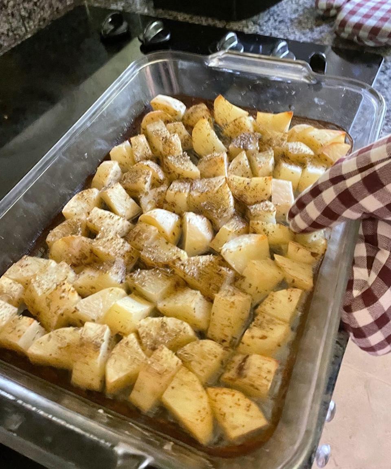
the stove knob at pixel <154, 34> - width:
3.4 centimeters
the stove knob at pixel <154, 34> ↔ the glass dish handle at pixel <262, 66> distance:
14.2 centimeters
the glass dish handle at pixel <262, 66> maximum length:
10.7 centimeters
